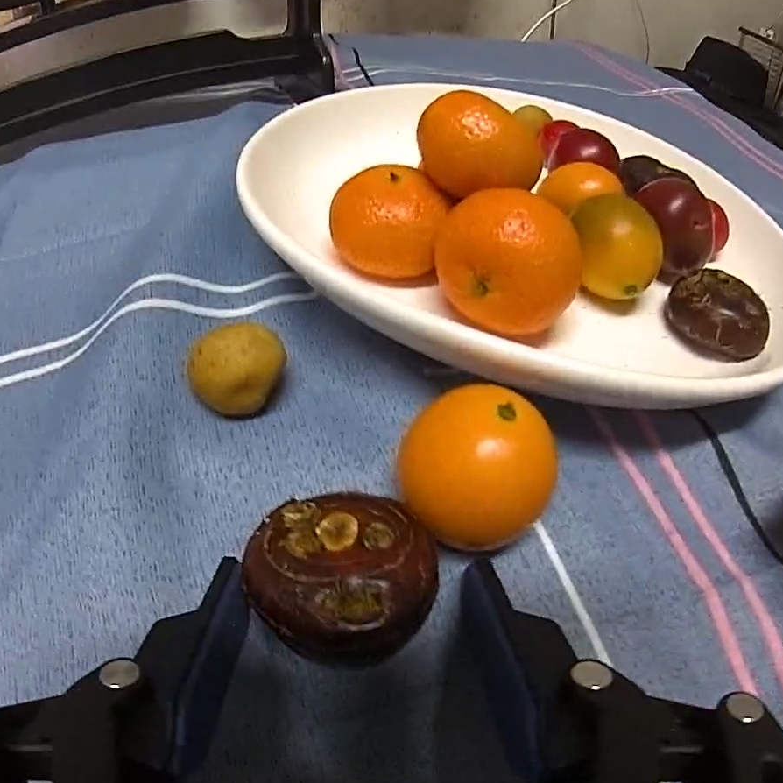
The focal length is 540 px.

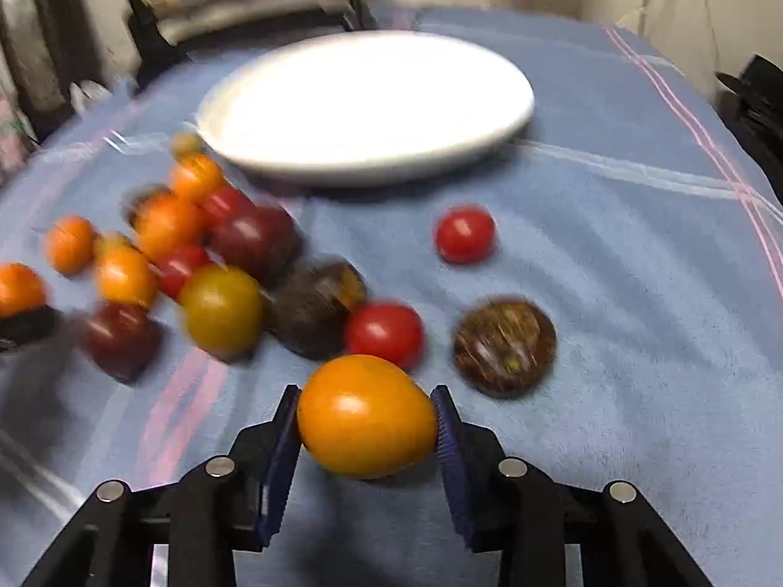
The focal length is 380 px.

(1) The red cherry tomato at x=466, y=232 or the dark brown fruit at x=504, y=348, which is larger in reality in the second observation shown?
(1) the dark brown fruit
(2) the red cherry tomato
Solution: 1
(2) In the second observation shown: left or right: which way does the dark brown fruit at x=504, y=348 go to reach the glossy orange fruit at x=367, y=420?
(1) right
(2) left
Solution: 2
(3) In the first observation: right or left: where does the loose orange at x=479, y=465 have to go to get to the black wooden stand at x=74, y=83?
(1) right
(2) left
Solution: 2
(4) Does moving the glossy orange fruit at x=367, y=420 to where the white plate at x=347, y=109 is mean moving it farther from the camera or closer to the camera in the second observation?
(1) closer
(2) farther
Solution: 2
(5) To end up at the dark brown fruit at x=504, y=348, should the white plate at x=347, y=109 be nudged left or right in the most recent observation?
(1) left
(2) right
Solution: 2
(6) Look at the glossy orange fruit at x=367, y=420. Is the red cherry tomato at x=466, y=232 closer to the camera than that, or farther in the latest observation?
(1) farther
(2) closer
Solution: 1
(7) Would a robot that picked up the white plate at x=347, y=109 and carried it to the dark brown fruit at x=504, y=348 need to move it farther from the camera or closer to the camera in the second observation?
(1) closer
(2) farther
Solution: 1
